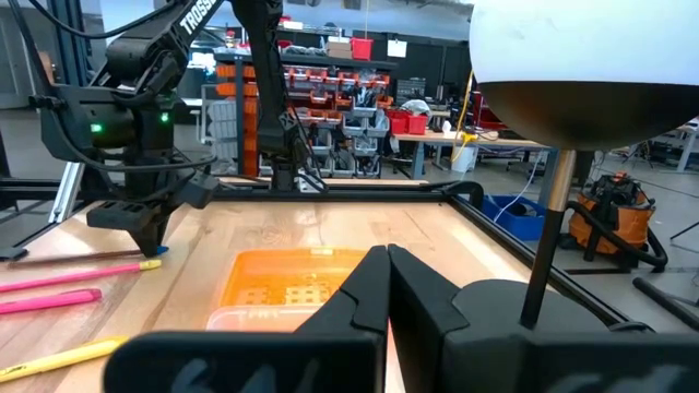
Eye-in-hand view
**Question:** If the hand sits mid-frame, which side of it, left or right, has more room to spare because of the yellow highlighter near (98, 348)? Format: JSON
**Answer:** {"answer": "right"}

**Question:** Hand placement for shoving the pink pen near (79, 296) toward the gripper: right or left side of it, from the camera's view? Format: JSON
**Answer:** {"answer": "left"}

